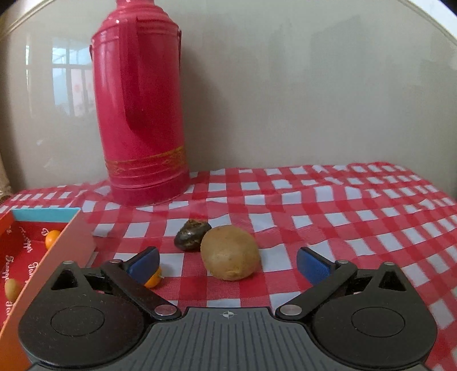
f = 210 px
**Question:** Left or right: which direction should I push the box at <73, 242> to widen its gap from the photo's centre line?
**Answer:** left

**Question:** If a vertical line swept across the image from right to left, which would it hit last: the small orange at <51, 236> or the brown kiwi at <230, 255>?
**Answer:** the small orange

**Question:** Which would be the incorrect pick if the instruction was 'take the one on the left in this view', the brown kiwi or the small orange at <51, 236>?
**Answer:** the brown kiwi

**Question:** Suppose the box at <73, 242> moved straight down the image without any sideways drift. Would it end up in the left half of the frame?
**Answer:** yes

